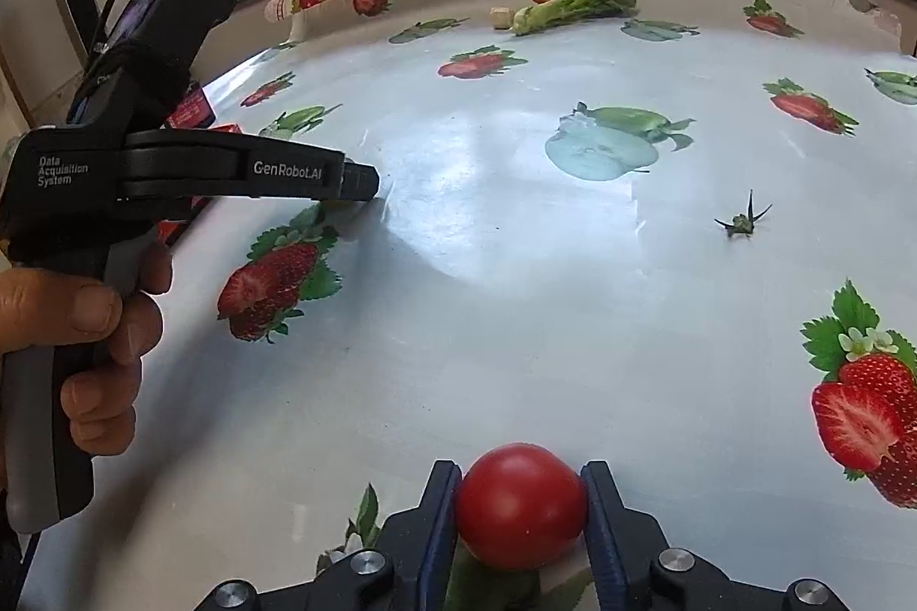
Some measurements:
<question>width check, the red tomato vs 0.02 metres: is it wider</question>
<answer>yes</answer>
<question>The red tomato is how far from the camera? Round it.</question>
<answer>0.10 metres</answer>
